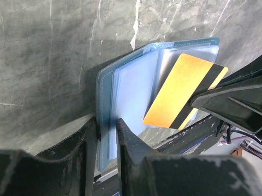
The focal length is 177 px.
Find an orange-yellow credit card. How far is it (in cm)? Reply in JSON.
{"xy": [180, 92], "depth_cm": 17.6}
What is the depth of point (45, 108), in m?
0.131
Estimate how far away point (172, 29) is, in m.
0.167
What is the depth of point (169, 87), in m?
0.173
